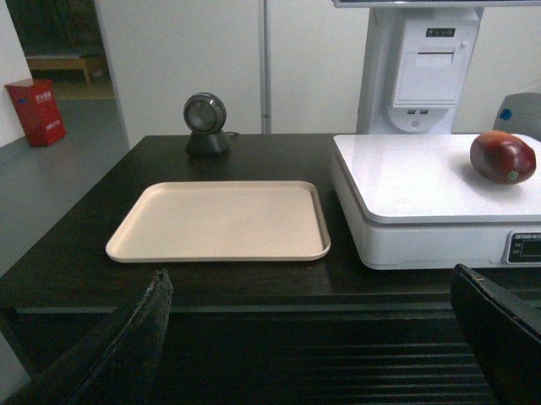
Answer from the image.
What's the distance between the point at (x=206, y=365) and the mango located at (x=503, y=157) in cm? About 44.7cm, straight-line.
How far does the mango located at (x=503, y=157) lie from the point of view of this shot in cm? 40.2cm or so.
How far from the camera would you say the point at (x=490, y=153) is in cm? 41.5cm from the camera.
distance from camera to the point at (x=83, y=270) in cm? Approximately 43.3cm.
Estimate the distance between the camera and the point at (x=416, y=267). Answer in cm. Close to 39.6cm.
